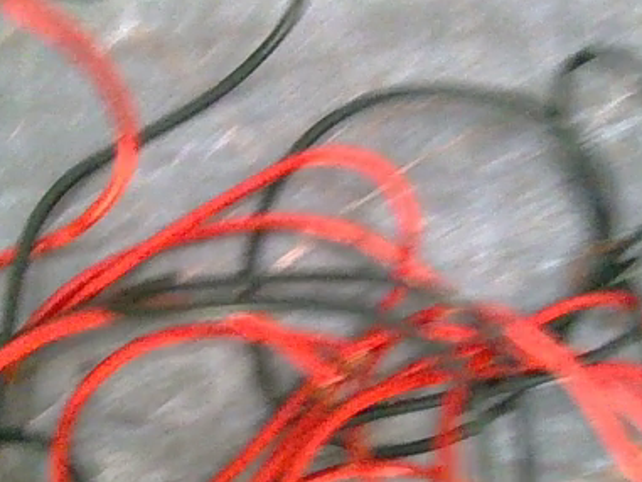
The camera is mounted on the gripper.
Estimate how far from the lens point (489, 201) is.
Answer:
18.0cm
Compare the depth of point (465, 63) and point (78, 445). Which is farther?
Answer:
point (465, 63)
does the camera sit more than 27cm from point (144, 265)
Answer:
no
